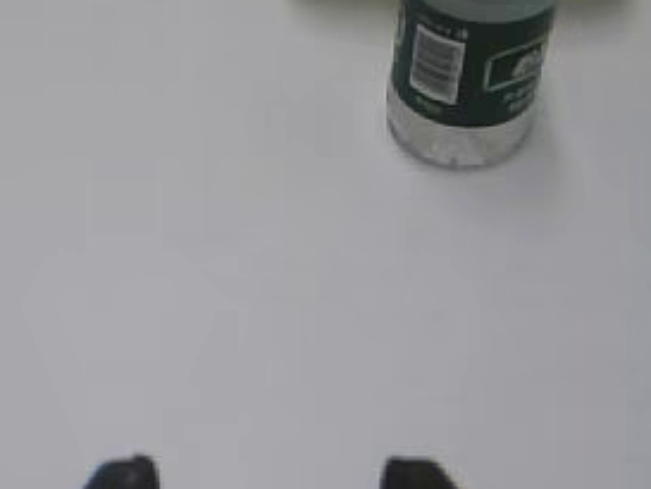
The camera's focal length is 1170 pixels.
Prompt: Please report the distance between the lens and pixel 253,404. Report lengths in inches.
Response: Roughly 15.8 inches from the viewpoint.

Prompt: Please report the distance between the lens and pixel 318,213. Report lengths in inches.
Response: Roughly 18.1 inches from the viewpoint.

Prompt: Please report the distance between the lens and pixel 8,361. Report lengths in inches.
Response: Roughly 16.1 inches from the viewpoint.

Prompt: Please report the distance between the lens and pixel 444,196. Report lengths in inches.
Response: Roughly 18.4 inches from the viewpoint.

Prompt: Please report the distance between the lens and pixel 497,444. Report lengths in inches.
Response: Roughly 15.6 inches from the viewpoint.

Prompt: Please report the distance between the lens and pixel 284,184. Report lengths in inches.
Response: Roughly 18.5 inches from the viewpoint.

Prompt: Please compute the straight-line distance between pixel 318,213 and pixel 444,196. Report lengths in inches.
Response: About 2.0 inches apart.

